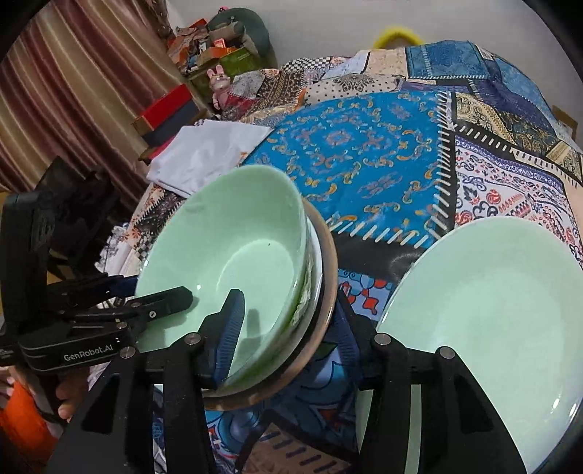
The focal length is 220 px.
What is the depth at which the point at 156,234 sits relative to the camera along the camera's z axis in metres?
0.553

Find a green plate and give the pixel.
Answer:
(488, 310)

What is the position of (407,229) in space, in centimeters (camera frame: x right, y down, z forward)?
(8.9, -0.9, 14.5)

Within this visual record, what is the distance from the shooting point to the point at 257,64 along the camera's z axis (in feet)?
3.995

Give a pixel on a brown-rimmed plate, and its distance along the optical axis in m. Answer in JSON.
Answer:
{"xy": [326, 263], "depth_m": 0.111}

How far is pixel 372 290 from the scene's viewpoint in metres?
0.137

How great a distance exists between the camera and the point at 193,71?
1122mm

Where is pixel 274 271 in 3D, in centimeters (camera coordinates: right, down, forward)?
(-0.7, 1.9, 14.7)

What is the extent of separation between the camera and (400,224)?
0.151 metres

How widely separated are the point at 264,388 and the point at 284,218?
0.329 feet

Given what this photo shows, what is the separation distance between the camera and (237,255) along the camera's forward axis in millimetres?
173

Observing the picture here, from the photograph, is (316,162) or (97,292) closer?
(97,292)

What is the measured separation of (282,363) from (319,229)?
72 mm

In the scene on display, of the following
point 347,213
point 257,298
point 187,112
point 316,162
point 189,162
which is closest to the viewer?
point 257,298

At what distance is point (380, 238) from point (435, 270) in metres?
0.056

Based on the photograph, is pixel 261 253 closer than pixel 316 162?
Yes

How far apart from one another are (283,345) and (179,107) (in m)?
1.078

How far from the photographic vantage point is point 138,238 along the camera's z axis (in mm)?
579

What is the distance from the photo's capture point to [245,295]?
0.490 ft
